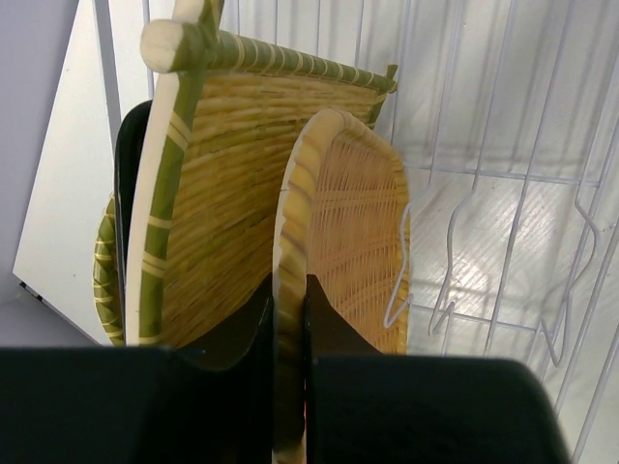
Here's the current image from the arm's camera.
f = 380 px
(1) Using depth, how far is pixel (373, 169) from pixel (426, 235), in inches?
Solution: 4.8 inches.
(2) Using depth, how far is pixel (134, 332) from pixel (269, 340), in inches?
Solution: 1.5 inches.
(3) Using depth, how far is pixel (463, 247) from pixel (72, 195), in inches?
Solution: 15.6 inches.
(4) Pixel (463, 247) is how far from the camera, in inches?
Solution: 11.6 inches.
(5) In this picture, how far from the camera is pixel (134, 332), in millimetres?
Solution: 95 millimetres.
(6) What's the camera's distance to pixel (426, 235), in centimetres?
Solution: 29.9 centimetres.
